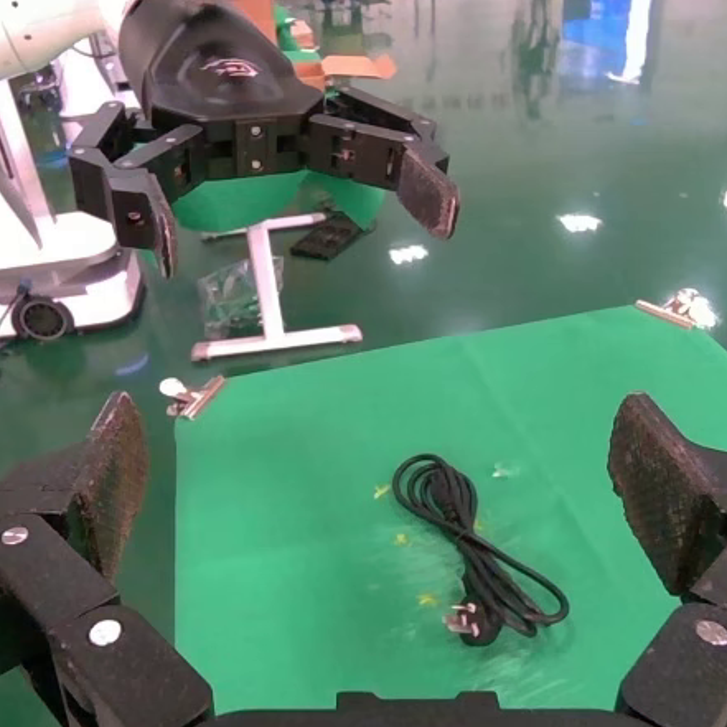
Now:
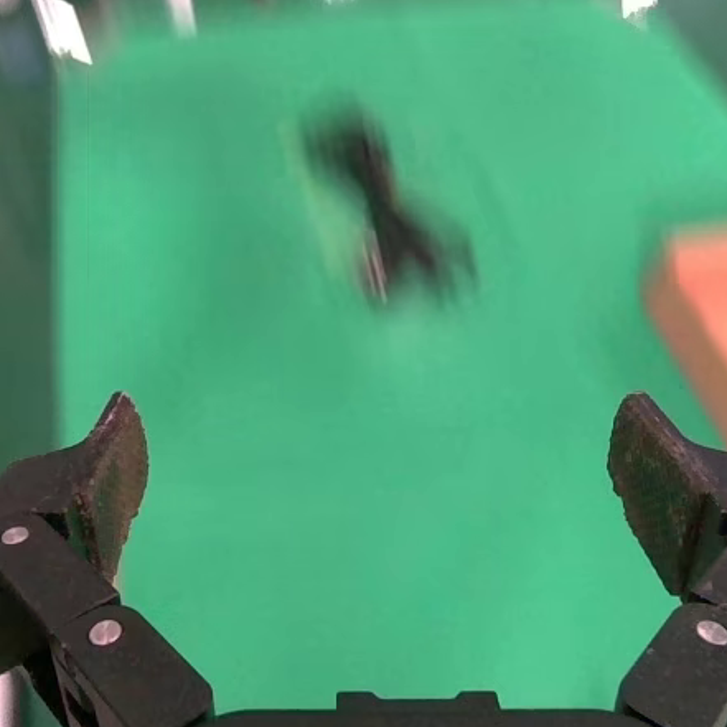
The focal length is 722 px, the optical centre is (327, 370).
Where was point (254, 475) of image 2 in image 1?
out of view
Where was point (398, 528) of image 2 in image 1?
out of view
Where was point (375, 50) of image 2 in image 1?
[452, 385]
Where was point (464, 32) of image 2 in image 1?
[529, 358]
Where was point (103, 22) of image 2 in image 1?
[218, 386]
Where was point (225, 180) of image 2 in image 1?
[331, 528]
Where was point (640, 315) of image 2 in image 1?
out of view
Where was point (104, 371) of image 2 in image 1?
out of view
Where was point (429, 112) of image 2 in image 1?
[509, 441]
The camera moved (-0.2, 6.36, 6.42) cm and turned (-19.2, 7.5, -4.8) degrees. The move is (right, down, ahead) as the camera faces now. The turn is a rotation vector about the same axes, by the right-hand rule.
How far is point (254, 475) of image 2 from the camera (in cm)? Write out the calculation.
In image 1: out of view, so can't triangulate
Depth ≈ 39.0 cm
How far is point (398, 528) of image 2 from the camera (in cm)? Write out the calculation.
In image 1: out of view, so can't triangulate
Depth ≈ 38.0 cm
